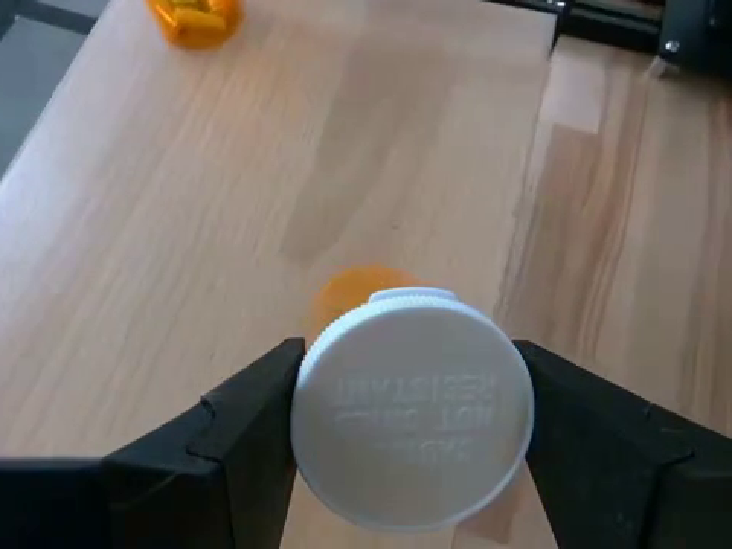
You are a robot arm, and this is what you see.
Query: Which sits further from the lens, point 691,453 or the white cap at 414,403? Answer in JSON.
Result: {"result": "white cap at 414,403"}
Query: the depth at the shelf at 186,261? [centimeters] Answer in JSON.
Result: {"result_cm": 17.7}
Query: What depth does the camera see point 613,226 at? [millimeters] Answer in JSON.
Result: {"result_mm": 338}
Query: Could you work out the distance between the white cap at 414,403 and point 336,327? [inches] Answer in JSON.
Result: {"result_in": 0.8}
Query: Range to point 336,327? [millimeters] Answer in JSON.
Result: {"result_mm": 89}
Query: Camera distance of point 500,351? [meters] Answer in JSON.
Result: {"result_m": 0.088}
